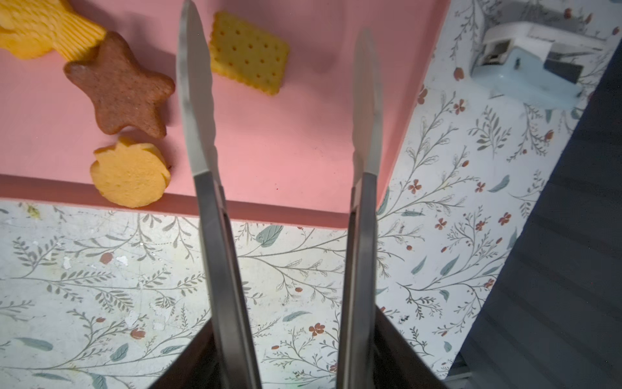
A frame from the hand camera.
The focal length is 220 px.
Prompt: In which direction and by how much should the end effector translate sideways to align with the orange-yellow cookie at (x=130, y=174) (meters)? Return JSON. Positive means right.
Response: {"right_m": -0.110}

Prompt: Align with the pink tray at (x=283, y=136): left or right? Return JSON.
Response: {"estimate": "left"}

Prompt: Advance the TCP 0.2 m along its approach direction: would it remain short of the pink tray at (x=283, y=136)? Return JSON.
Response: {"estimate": false}

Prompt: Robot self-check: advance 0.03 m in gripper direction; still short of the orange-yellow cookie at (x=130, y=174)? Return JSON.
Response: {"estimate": true}

